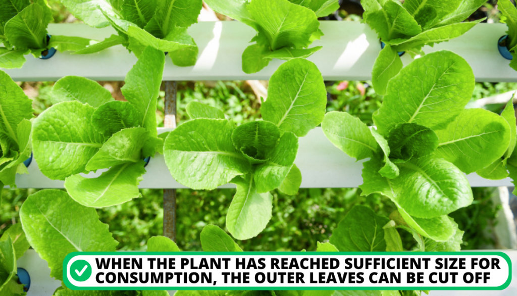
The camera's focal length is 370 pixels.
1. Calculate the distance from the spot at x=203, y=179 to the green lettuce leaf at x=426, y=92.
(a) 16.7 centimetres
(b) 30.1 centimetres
b
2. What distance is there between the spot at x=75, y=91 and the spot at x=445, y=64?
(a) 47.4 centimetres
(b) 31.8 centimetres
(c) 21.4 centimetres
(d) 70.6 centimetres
a
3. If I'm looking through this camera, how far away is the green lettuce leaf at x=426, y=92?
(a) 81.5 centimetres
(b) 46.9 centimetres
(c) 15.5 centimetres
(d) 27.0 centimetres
b
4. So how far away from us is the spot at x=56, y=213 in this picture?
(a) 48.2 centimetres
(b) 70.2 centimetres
a
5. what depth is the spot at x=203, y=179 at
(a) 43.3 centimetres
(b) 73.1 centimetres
a
